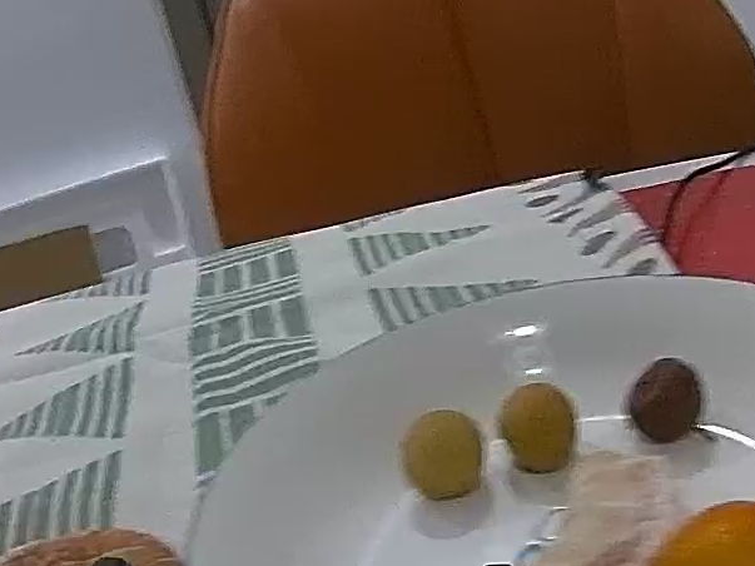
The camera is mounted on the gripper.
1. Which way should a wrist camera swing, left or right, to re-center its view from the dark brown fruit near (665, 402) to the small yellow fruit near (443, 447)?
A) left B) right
A)
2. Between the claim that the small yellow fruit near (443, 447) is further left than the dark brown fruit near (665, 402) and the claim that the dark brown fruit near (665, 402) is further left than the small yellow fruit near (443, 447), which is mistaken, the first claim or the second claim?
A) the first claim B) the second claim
B)
